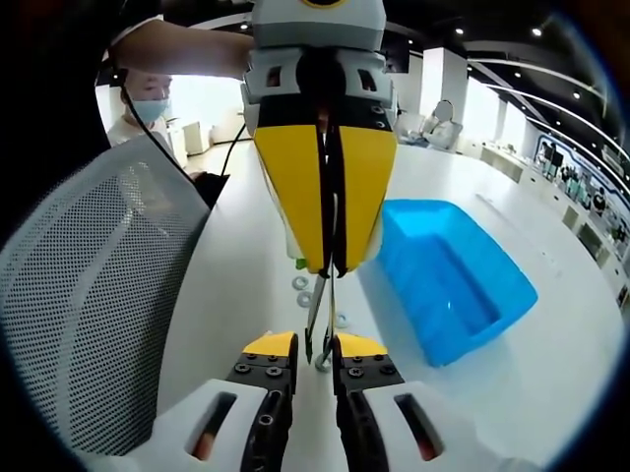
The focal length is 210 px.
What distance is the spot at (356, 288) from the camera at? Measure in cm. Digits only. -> 18.4
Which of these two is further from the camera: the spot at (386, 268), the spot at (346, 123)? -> spot at (386, 268)
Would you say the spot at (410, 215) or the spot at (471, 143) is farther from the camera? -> spot at (471, 143)
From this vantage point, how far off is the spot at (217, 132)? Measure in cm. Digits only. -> 350.2
